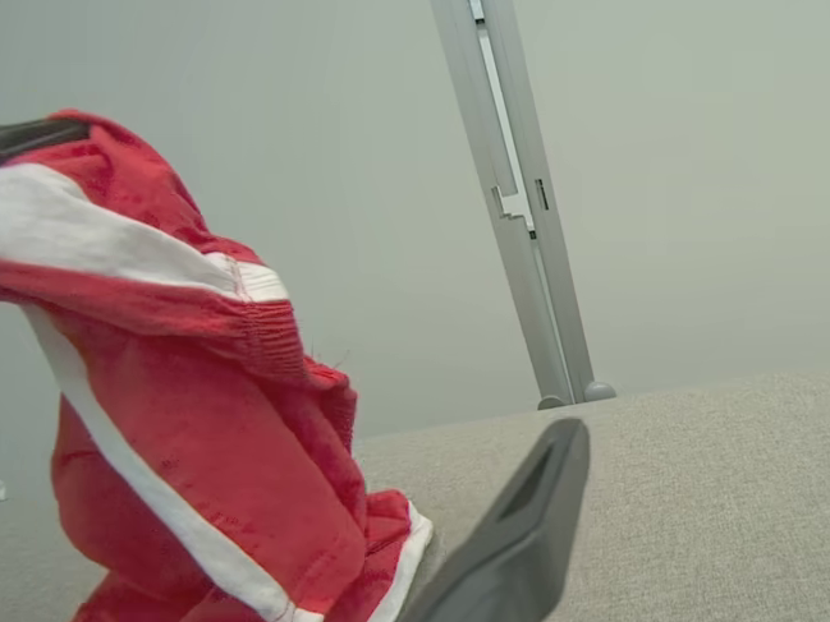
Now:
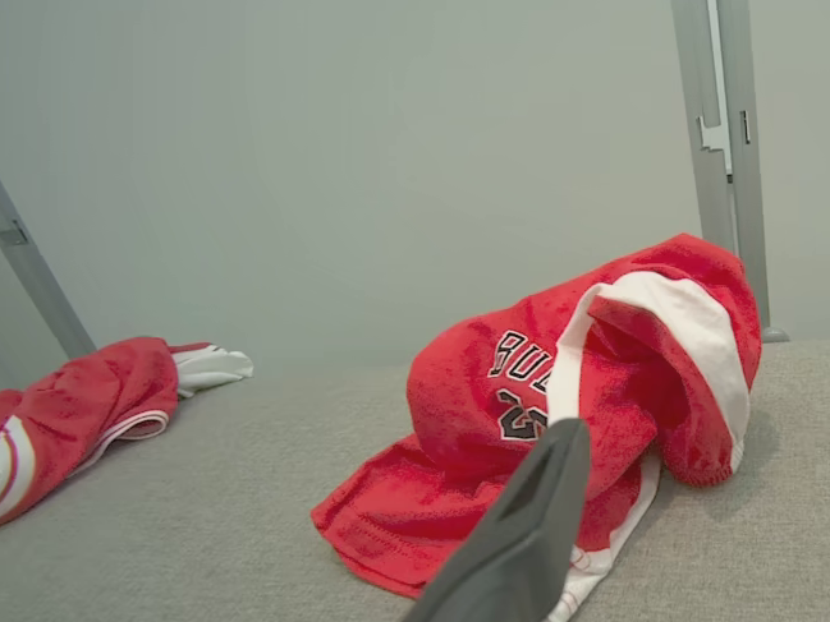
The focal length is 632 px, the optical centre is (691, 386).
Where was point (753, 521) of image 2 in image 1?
hidden
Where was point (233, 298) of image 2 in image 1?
out of view
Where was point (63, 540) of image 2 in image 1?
out of view
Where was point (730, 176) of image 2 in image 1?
[534, 234]
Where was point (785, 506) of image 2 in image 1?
hidden
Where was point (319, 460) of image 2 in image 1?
[66, 592]
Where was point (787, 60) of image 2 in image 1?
[574, 130]
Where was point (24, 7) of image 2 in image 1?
out of view
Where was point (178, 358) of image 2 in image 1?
out of view
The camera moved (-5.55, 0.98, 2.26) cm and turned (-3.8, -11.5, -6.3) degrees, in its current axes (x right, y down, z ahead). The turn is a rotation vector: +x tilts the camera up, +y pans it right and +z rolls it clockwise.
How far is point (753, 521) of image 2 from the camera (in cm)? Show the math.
Match in image 1: hidden, so can't triangulate
Estimated depth ≈ 29.3 cm
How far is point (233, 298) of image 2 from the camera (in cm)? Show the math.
Match in image 1: out of view, so can't triangulate
Estimated depth ≈ 86.2 cm
